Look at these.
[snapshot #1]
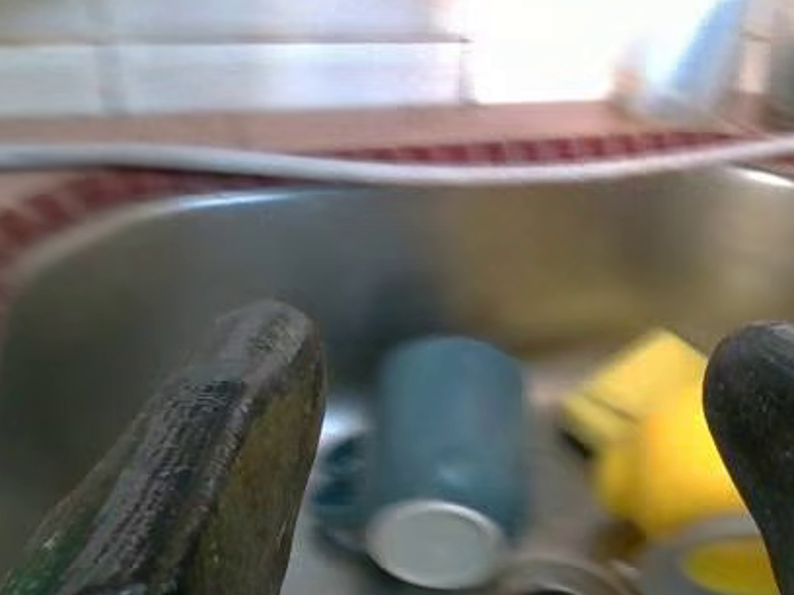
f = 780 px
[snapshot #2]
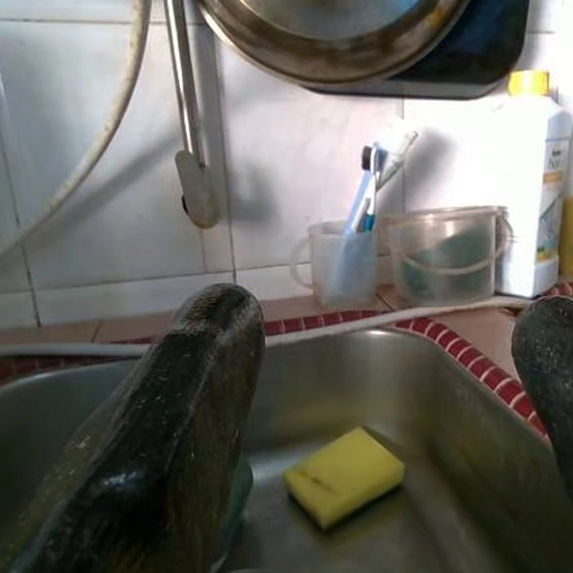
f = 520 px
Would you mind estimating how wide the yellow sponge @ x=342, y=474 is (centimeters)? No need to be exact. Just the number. 10
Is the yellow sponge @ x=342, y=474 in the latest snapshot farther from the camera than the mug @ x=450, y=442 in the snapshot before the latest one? Yes.
